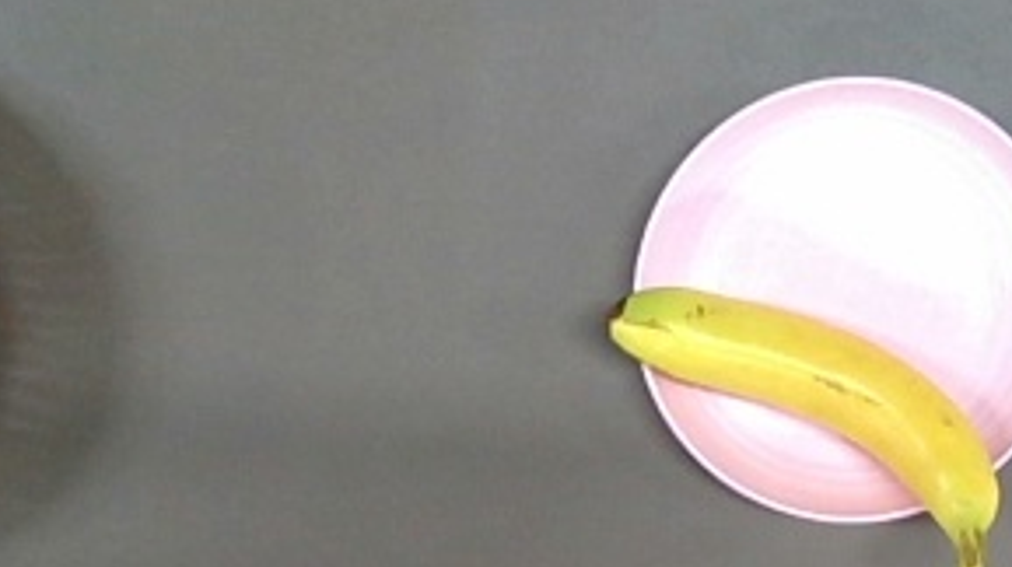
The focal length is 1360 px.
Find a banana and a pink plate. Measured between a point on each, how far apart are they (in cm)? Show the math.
Banana: pixel (737, 344), depth ≈ 58.0 cm
Pink plate: pixel (866, 204), depth ≈ 61.3 cm
Difference across the image ≈ 8.9 cm
Depth difference = 61.3 − 58.0 = 3.3 cm
Total distance = √(difference across the image² + depth difference²) = √(8.9² + 3.3²) = 9.5 cm
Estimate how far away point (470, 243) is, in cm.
62.5
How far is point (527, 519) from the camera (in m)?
0.65
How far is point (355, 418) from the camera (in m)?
0.64
